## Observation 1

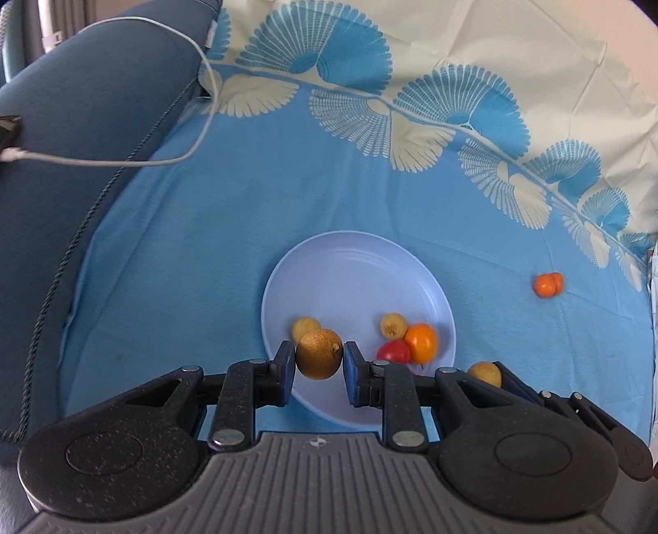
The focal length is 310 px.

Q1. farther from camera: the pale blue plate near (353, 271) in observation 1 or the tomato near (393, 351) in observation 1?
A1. That's the pale blue plate.

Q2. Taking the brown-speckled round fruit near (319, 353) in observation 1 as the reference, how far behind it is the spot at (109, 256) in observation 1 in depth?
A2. Close to 11.6 centimeters.

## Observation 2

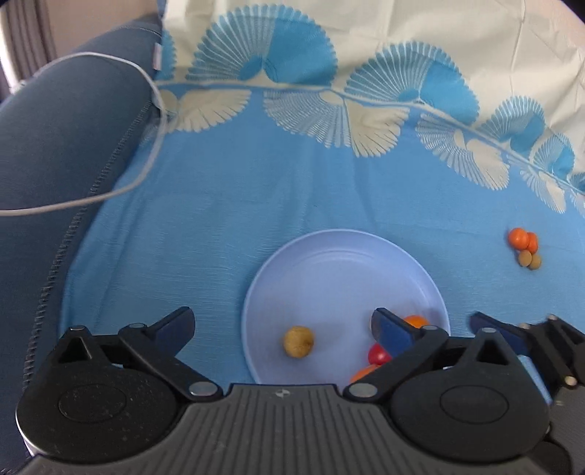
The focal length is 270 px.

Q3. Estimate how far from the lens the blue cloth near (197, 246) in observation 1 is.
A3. 28.5 centimeters or so.

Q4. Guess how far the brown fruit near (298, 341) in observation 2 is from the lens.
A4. 20.4 centimeters, roughly.

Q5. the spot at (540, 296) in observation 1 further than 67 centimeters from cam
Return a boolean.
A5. false

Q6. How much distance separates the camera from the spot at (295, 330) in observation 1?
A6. Depth: 25.6 centimeters.

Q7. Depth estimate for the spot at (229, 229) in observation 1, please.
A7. The camera is 30.2 centimeters from the spot at (229, 229) in observation 1.

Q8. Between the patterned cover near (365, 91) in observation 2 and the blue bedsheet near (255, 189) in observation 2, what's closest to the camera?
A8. Pretty sure it's the blue bedsheet.

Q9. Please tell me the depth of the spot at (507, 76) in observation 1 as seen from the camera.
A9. Around 38.8 centimeters.

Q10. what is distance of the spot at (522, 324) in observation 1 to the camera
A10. 34.9 centimeters or so.

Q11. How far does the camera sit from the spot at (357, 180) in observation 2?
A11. About 33.6 centimeters from the camera.

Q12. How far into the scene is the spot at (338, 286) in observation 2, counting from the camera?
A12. Somewhere near 25.2 centimeters.

